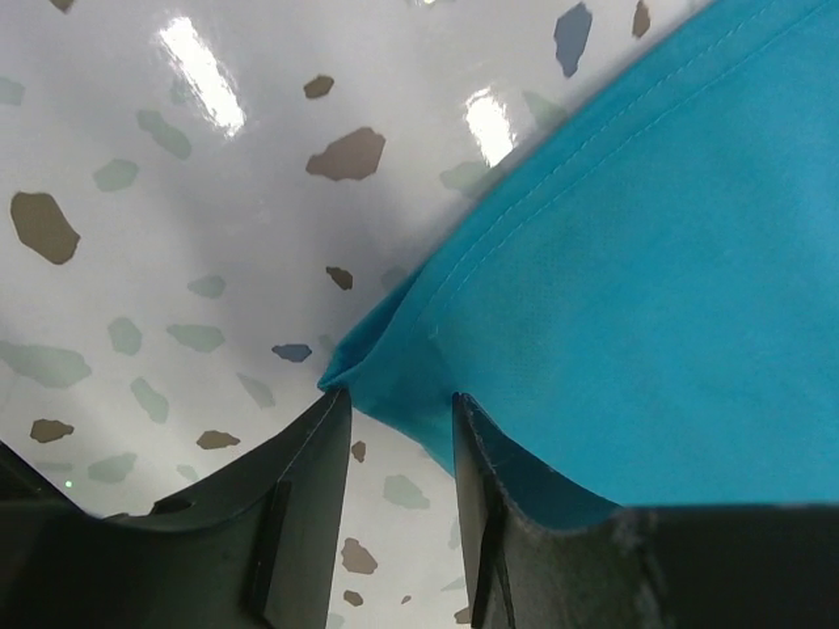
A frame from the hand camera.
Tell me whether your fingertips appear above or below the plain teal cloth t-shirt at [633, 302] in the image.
Below.
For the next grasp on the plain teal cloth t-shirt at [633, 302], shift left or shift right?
Right.
